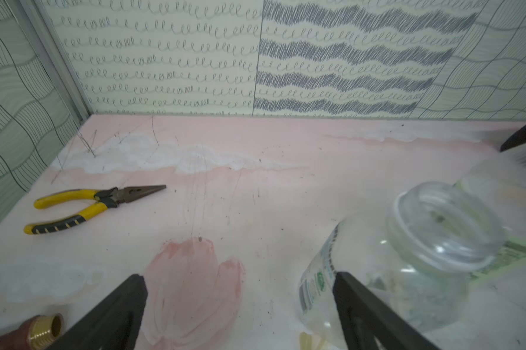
Query: If the shorter bottle near x=411, y=248 and the pliers near x=112, y=196 traded places, would the pliers near x=112, y=196 then be on the left or right of the shorter bottle near x=411, y=248 in the photo?
Result: right
Query: To tap the pliers near x=112, y=196 on the edge farthest from the gripper, which edge should the gripper aim for, left or right as seen by the camera?
Result: left
Query: Sorting objects by depth in ascending order, with depth measured from the camera, which comes last, the shorter bottle near x=411, y=248 or the pliers near x=112, y=196?
Result: the pliers
